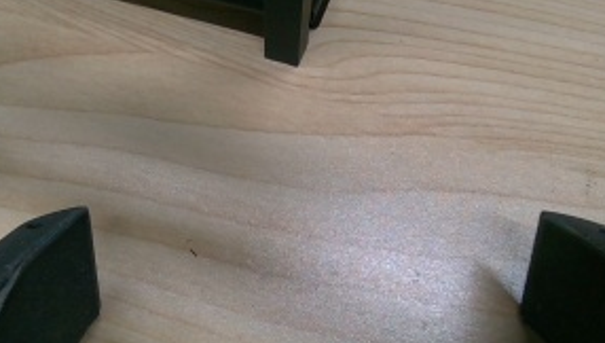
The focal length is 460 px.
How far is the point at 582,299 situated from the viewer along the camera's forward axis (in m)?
0.079

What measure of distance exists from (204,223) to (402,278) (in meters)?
0.057

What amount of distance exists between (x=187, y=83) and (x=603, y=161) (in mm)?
126

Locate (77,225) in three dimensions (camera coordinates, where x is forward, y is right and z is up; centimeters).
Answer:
(7.9, -4.0, -1.0)

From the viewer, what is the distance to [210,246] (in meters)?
0.126

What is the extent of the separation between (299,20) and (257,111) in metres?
0.030

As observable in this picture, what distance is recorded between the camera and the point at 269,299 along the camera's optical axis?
0.397ft

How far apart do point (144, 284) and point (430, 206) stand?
0.082m

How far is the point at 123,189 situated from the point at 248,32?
0.067m

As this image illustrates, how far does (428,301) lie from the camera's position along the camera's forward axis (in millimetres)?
121

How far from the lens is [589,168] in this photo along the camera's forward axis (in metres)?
0.137

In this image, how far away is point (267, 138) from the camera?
0.140 m

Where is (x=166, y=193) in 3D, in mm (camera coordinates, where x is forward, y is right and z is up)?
(132, -40, -7)

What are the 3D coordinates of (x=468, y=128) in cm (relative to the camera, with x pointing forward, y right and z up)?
(14.3, 4.9, 1.3)

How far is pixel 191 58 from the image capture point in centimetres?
15.2

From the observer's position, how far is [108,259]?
0.406 feet

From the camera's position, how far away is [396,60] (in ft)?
0.500

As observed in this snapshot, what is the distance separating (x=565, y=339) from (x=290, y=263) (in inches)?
2.55
